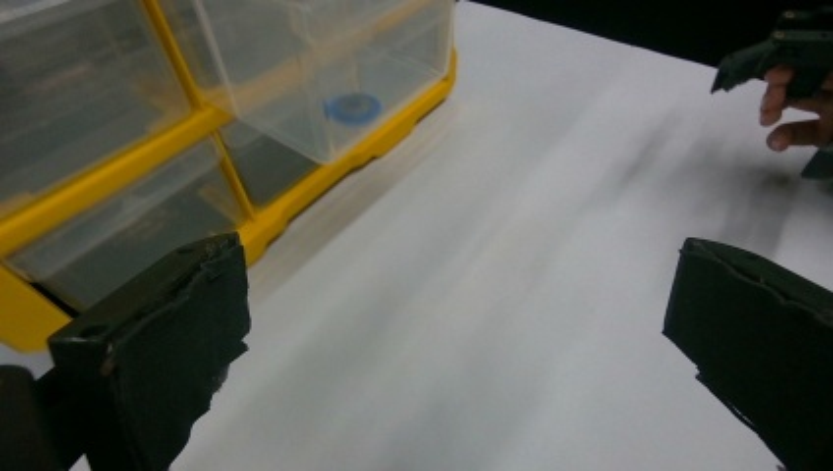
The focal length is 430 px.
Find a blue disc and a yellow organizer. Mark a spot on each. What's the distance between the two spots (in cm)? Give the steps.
Blue disc: pixel (354, 108), depth ≈ 21.4 cm
Yellow organizer: pixel (158, 157), depth ≈ 23.0 cm
Difference across the image ≈ 11.2 cm
Depth difference = 23.0 - 21.4 = 1.6 cm
Distance = √(difference across the image² + depth difference²) = √(11.2² + 1.6²) = 11.3 cm
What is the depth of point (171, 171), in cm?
23.9
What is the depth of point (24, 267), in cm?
20.1
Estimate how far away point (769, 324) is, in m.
0.06
